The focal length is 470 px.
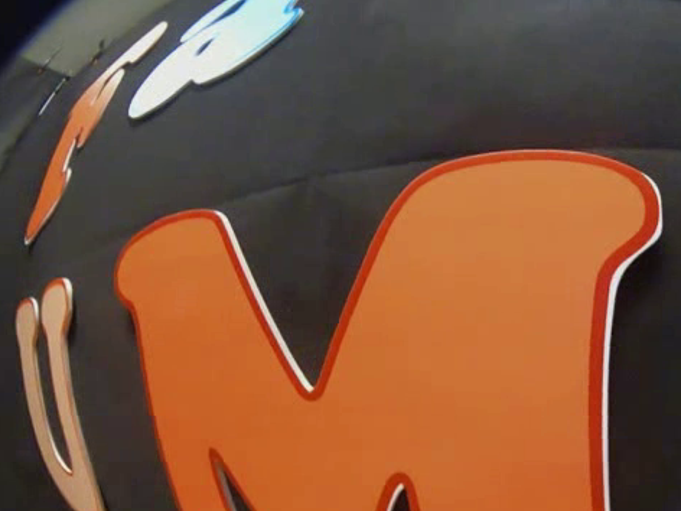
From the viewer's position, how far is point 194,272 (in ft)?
0.921

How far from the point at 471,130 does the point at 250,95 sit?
0.601 feet

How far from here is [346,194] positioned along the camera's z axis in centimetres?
24.7

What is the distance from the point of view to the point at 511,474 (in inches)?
6.77

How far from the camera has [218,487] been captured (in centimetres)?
26.4

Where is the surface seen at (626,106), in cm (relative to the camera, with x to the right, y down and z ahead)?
(12.8, -9.4, 19.1)

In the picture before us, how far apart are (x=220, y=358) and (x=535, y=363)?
0.586 ft

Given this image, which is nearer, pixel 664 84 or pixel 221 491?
pixel 664 84

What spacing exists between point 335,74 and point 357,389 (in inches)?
8.67

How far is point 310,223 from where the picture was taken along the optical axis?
25.1cm

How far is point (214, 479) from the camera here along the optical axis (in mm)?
265

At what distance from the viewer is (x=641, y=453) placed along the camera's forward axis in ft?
0.499

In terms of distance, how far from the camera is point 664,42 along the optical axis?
0.189 metres

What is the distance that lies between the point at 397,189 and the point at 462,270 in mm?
62

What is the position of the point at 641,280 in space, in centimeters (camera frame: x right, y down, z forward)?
(12.7, 0.8, 16.7)

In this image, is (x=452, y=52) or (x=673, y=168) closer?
(x=673, y=168)

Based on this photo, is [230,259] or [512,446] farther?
[230,259]

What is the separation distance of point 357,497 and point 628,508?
13.9 centimetres

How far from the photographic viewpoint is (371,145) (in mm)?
256

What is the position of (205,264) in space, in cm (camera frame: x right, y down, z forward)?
(-8.4, 0.1, 27.6)

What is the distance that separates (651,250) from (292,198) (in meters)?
0.193
